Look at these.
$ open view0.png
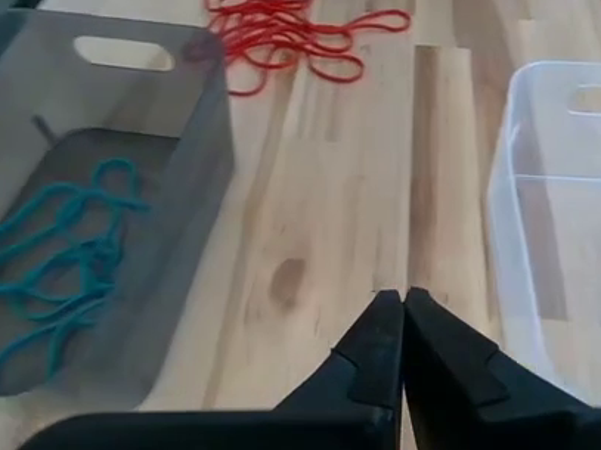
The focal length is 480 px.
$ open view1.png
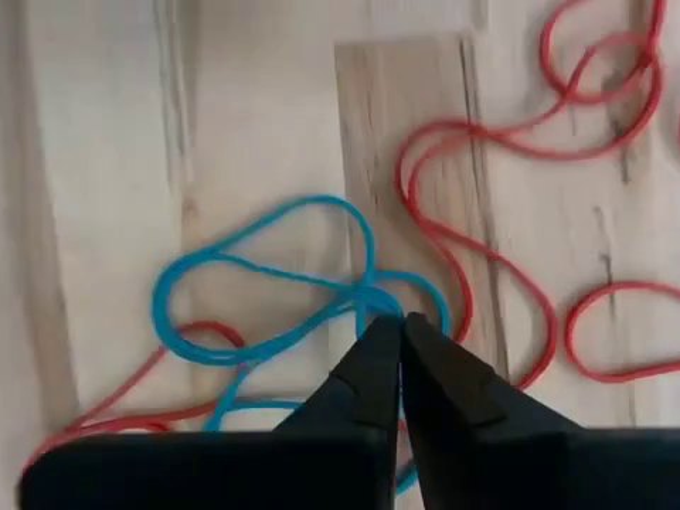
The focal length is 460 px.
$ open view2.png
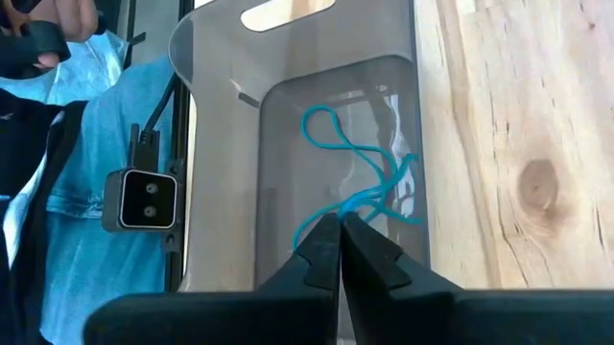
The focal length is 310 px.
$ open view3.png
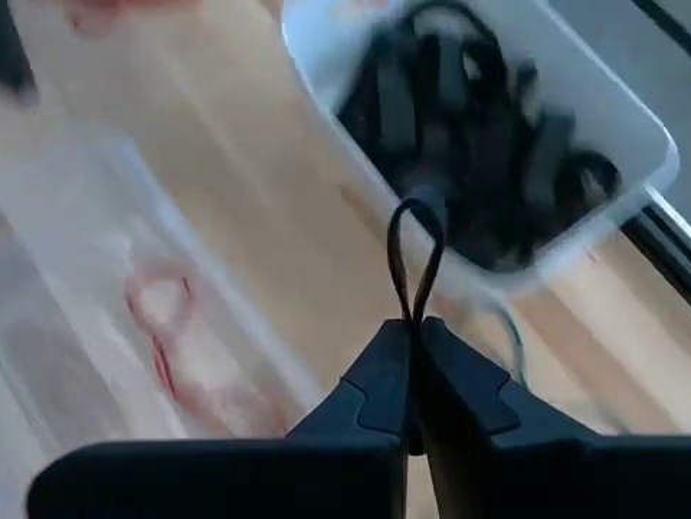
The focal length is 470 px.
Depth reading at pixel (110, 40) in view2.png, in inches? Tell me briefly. Roughly 79.9 inches from the viewpoint.
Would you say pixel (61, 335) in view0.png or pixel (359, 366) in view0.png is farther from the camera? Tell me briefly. Pixel (61, 335) in view0.png lies farther out.
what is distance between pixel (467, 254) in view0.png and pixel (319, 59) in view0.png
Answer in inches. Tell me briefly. It comes to 7.7 inches.
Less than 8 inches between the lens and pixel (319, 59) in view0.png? no
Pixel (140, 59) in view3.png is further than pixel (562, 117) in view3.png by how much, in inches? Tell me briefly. By about 3.5 inches.
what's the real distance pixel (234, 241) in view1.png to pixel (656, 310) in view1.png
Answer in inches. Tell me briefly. About 4.9 inches.
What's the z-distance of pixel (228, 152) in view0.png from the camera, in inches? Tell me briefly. Around 11.5 inches.
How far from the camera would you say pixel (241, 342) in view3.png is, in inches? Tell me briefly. 11.0 inches from the camera.
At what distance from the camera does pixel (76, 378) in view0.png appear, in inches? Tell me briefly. About 6.8 inches.
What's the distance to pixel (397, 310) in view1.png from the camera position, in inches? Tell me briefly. Roughly 5.3 inches from the viewpoint.
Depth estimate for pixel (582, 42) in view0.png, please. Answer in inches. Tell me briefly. It's roughly 14.5 inches from the lens.
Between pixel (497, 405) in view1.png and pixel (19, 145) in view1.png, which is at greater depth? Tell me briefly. Farther: pixel (19, 145) in view1.png
